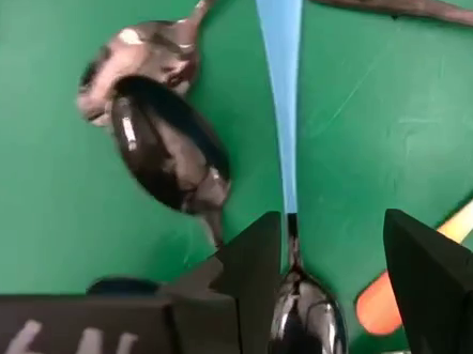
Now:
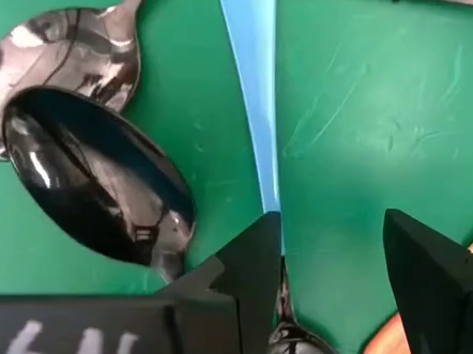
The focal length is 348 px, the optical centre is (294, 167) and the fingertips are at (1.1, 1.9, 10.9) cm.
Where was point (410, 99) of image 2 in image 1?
[405, 96]
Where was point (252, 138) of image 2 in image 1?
[278, 120]
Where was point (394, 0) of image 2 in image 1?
[394, 18]
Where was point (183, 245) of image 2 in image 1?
[220, 201]
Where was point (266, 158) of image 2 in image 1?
[287, 140]
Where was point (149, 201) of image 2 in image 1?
[197, 161]
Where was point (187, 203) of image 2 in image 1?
[225, 165]
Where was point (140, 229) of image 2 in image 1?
[189, 184]
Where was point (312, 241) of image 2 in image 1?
[321, 206]
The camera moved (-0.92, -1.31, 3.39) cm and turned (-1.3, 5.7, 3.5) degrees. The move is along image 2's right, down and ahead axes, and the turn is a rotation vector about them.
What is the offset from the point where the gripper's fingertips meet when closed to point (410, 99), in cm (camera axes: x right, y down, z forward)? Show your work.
Match in image 1: (405, 96)
Lens distortion: small
Corrected for the turn = (405, 96) rotated by (1.3, -5.7, -3.5) degrees = (364, 84)
Disparity in x = 364 - 410 = -46 px
Pixels from centre = 364 - 294 = 70 px
Depth = (focal length * move right - pixels from centre * move ahead) / disparity = (348 * (-0.92) - 70 * 3.39) / (-46) = (-320.16 - 237.3) / (-46) = -557.46 / (-46) = 12.1 cm
Right of the camera = (x - centre x) * depth / focal length = (410 - 294) * 12.1 / 348 = 4.0 cm
Down from the camera = (y - centre y) * depth / focal length = (99 - 167) * 12.1 / 348 = -2.4 cm
Offset = (right, down, depth) - fingertips = (4.0, -2.4, 12.1) - (1.1, 1.9, 10.9) = (2.9, -4.3, 1.2) cm
Would closing now pinch that exact spot? no
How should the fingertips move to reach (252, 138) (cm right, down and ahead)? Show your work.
Match in image 1: (278, 120)
Lens distortion: small
Corrected for the turn = (278, 120) rotated by (1.3, -5.7, -3.5) degrees = (240, 114)
Disparity in y = 114 - 138 = -24 px
Pixels from centre = 114 - 167 = -53 px
Depth = (focal length * move down - pixels from centre * move ahead) / disparity = (348 * (-1.31) - (-53) * 3.39) / (-24) = (-455.88 - (-179.67)) / (-24) = -276.21 / (-24) = 11.5 cm
Right of the camera = (x - centre x) * depth / focal length = (252 - 294) * 11.5 / 348 = -1.4 cm
Down from the camera = (y - centre y) * depth / focal length = (138 - 167) * 11.5 / 348 = -1.0 cm
Offset = (right, down, depth) - fingertips = (-1.4, -1.0, 11.5) - (1.1, 1.9, 10.9) = (-2.5, -2.9, 0.6) cm
Would closing now pinch that exact spot? no
